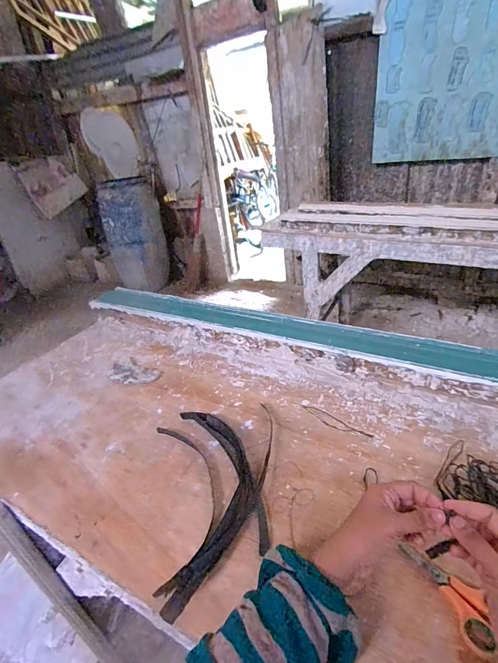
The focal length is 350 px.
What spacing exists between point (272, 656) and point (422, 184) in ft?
7.931

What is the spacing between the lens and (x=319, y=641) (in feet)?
1.052

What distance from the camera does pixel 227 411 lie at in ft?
2.109

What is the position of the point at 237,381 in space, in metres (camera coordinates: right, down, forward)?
(-0.023, 0.102, 0.716)

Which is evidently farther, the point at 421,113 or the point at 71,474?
the point at 421,113

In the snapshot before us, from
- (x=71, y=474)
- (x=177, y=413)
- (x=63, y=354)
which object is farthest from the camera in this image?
(x=63, y=354)

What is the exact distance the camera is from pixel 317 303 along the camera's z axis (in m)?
1.674

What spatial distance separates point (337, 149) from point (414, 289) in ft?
3.364

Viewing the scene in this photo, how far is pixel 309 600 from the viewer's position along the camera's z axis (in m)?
0.331

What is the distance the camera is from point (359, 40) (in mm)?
1883

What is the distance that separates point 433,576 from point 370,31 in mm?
2413

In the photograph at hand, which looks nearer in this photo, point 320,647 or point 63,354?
point 320,647

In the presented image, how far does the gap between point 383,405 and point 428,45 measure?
207.1 centimetres

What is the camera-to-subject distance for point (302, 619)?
0.323 m

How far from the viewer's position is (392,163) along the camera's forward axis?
7.035ft

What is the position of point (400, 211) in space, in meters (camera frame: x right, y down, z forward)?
(0.636, -0.505, 1.482)

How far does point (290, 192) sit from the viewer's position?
95.43 inches

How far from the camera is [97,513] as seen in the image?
497mm

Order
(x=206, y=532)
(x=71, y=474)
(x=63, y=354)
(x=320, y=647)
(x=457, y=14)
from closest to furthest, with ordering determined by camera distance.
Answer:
(x=320, y=647) < (x=206, y=532) < (x=71, y=474) < (x=63, y=354) < (x=457, y=14)

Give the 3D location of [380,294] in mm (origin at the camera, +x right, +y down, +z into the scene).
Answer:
(907, -258, 2431)

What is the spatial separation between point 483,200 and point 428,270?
18.74 inches

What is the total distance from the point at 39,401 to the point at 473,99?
2.294 m
